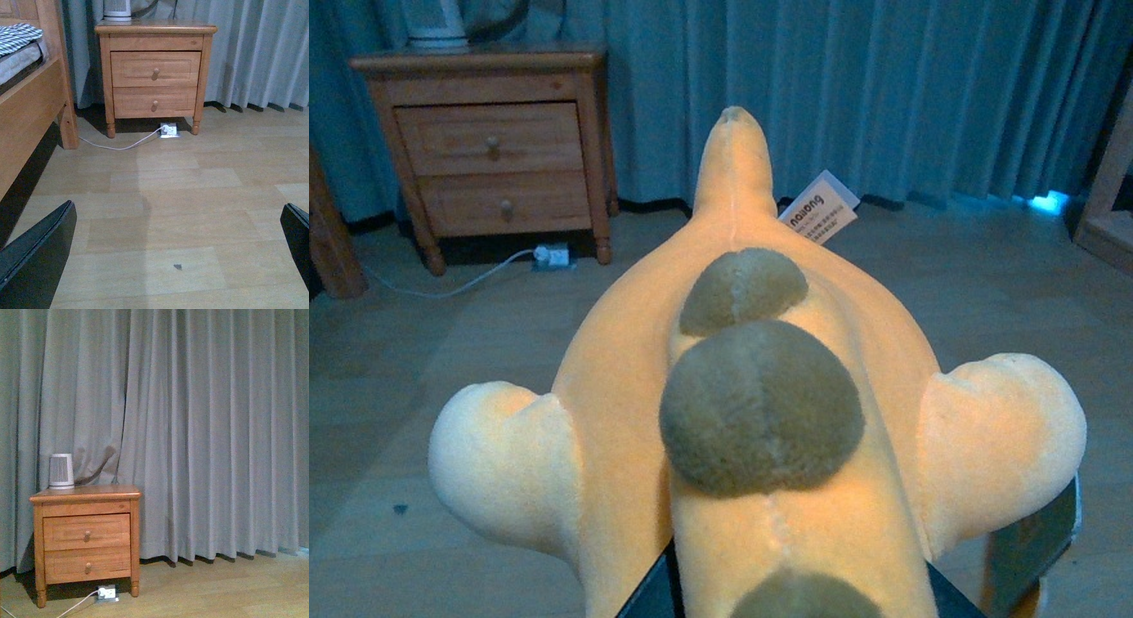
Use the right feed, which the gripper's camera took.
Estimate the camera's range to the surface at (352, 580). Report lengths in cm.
roughly 62.5 centimetres
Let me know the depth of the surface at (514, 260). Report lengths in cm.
roughly 134.0 centimetres
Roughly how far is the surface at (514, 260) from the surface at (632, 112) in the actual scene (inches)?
roughly 19.9 inches
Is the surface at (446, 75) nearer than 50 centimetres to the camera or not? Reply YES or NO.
NO
